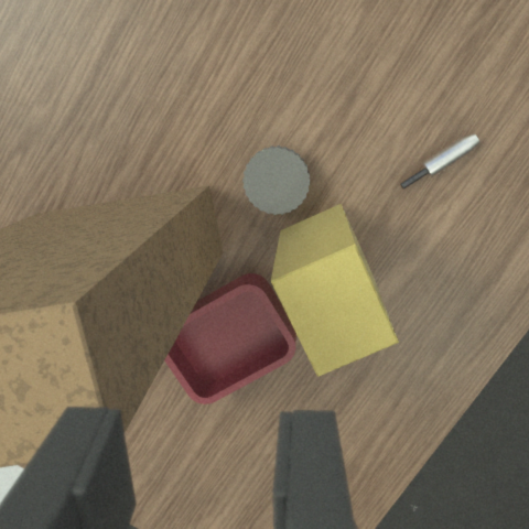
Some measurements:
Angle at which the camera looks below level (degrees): 75 degrees
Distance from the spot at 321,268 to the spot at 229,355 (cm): 14.9 cm
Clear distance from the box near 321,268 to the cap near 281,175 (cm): 1.0 cm
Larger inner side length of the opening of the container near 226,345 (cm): 6.5 cm
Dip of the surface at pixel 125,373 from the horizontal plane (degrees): 90 degrees
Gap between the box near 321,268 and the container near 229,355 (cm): 1.9 cm
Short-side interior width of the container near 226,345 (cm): 4.7 cm
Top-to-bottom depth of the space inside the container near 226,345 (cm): 2.1 cm
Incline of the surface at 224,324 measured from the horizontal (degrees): 0 degrees
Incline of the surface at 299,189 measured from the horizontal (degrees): 0 degrees
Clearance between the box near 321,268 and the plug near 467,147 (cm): 3.7 cm
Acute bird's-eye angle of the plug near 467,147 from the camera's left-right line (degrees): 34 degrees
